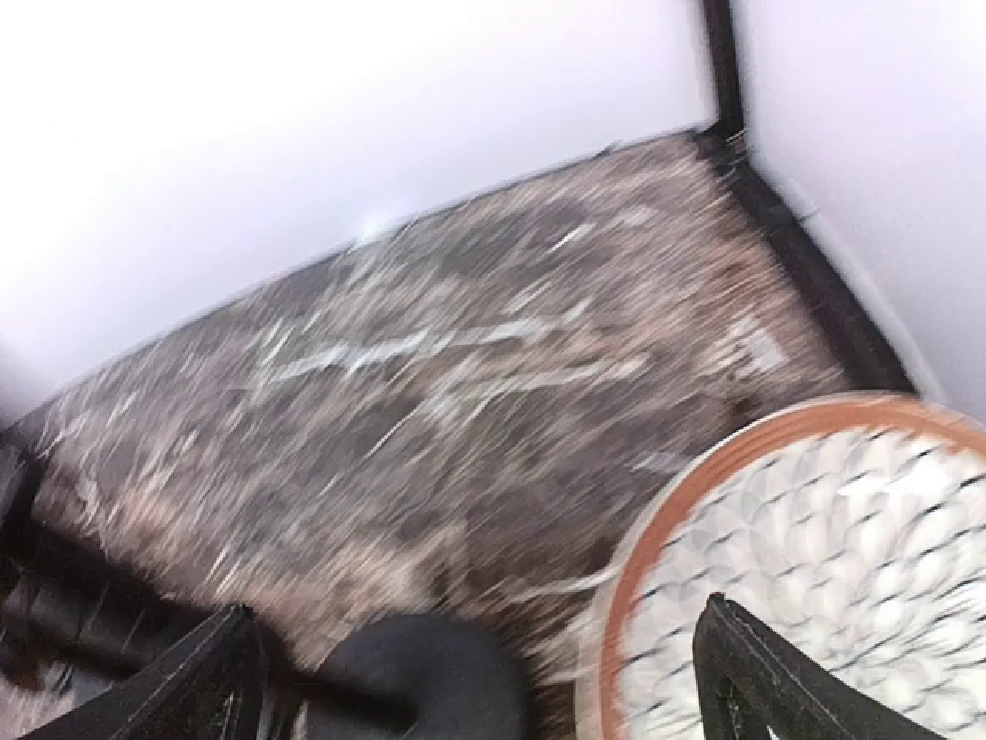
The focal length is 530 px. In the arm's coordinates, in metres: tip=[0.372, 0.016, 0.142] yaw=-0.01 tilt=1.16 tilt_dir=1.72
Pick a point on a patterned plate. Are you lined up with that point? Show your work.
Patterned plate: at (834, 517)
Spot straight below the gripper: (577, 679)
Gap right in the image ≈ 0.113 m
Gap up in the image ≈ 0.049 m
Image right, in the arm's axes = (cos(yaw), sin(yaw)) = (cos(-0.01), sin(-0.01)) = (1.000, -0.010)
Image up, in the arm's axes = (-sin(yaw), cos(yaw)) = (0.010, 1.000)
Move = gap right × image right + gap up × image up = 0.113 × (1.000, -0.010) + 0.049 × (0.010, 1.000) = (0.113, 0.048) m
Target = tip + move = (0.372, 0.016) + (0.113, 0.048) = (0.485, 0.064) m
Distance to move = √(0.113² + 0.048²) = 0.123 m
Lined up (within 0.02 m)? 0.123 ≥ 0.02, so no
